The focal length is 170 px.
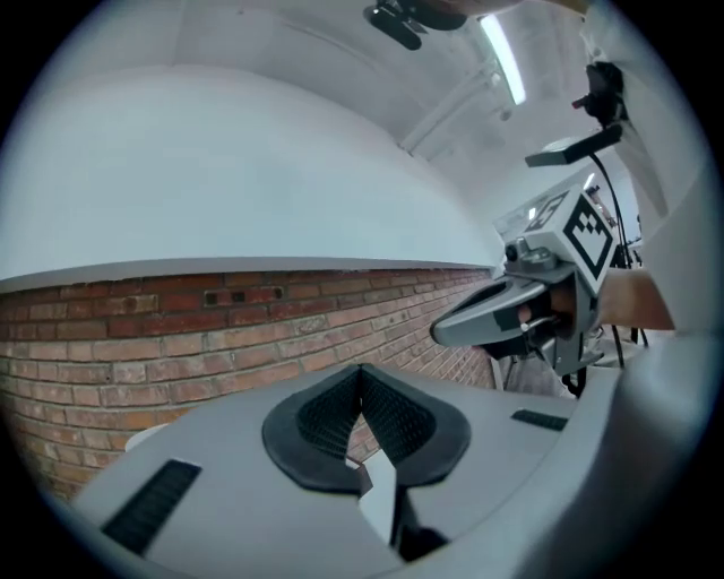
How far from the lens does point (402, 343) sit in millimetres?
723

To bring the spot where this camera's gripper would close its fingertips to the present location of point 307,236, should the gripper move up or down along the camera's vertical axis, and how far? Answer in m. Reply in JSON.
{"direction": "up", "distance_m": 0.192}

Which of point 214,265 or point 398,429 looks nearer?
point 398,429

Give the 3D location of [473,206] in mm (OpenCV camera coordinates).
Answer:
(2002, -1408, 2536)

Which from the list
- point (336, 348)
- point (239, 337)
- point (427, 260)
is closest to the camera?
point (239, 337)

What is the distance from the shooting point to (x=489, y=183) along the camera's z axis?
89.89 inches

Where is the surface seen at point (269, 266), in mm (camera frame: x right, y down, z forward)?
(-244, -53, 429)

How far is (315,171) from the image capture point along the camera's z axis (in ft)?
1.910

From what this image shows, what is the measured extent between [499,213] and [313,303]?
331.5 cm

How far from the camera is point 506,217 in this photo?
7.476ft

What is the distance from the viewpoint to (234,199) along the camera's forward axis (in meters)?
0.360

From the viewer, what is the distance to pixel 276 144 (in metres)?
0.512

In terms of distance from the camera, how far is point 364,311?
2.188 feet

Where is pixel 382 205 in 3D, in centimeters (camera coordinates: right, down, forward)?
(11.1, -39.3, 78.2)

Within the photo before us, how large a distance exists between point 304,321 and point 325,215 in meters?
0.350

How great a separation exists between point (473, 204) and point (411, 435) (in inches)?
138.10

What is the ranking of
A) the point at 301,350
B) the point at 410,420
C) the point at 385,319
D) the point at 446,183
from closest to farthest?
the point at 410,420, the point at 301,350, the point at 385,319, the point at 446,183

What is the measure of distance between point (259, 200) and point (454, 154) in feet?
9.927

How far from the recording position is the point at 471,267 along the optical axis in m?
1.568

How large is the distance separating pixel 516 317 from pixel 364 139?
4.803 ft

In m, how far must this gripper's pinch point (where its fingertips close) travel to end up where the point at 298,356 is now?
0.430

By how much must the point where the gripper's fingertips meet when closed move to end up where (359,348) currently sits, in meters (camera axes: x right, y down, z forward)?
(-0.011, 0.173, 0.480)

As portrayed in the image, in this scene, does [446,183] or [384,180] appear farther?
[446,183]

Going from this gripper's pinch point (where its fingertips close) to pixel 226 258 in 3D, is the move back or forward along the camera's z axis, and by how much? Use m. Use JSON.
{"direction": "forward", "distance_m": 0.215}

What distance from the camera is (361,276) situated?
28.38 inches

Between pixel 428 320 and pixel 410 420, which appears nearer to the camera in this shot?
pixel 410 420

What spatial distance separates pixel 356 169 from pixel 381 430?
98.1 centimetres
